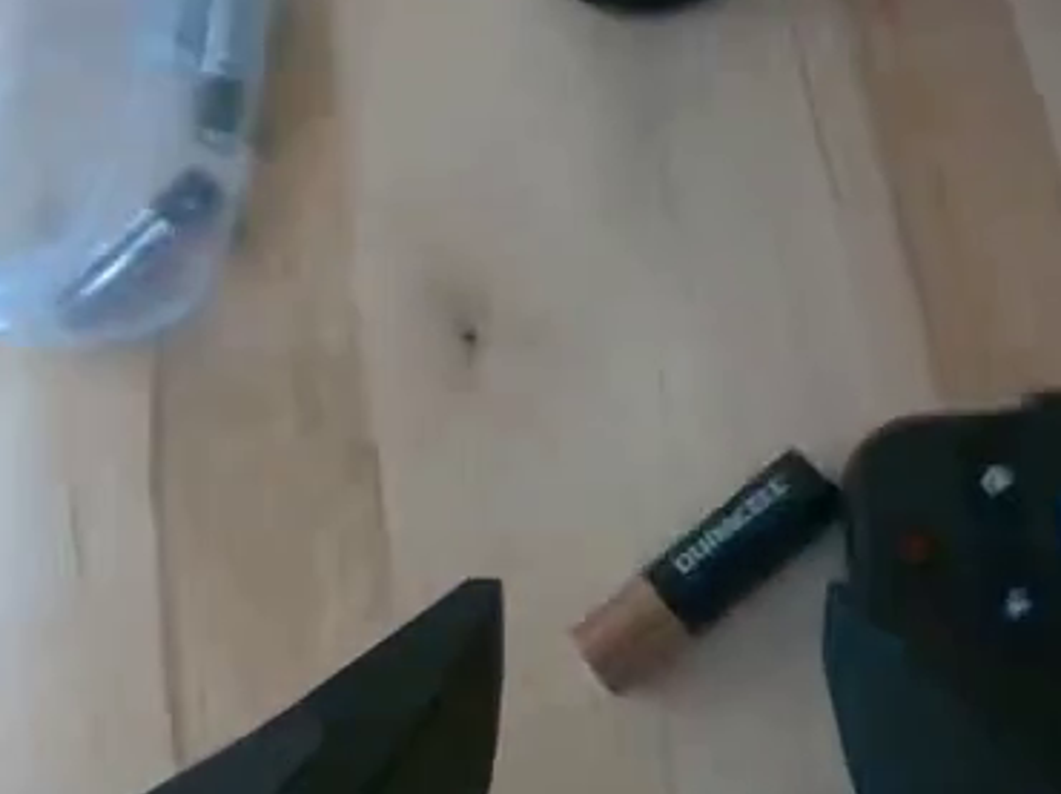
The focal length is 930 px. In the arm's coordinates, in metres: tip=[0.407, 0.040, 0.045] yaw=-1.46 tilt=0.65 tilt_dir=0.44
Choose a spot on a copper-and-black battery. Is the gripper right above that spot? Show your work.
Copper-and-black battery: at (706, 566)
Going straight down, the gripper lands at: (709, 636)
Offset right in the image ≈ 0.000 m
Offset up in the image ≈ 0.010 m
Image right, in the arm's axes = (cos(yaw), sin(yaw)) = (cos(-1.46), sin(-1.46)) = (0.111, -0.994)
Image up, in the arm's axes = (-sin(yaw), cos(yaw)) = (0.994, 0.111)
Move = offset right × image right + offset up × image up = 0.000 × (0.111, -0.994) + 0.010 × (0.994, 0.111) = (0.010, 0.001) m
New position = tip + move = (0.407, 0.040) + (0.010, 0.001) = (0.417, 0.041) m
Distance to move = √(0.010² + 0.001²) = 0.010 m
Lined up (within 0.02 m)? 0.010 < 0.02, so yes
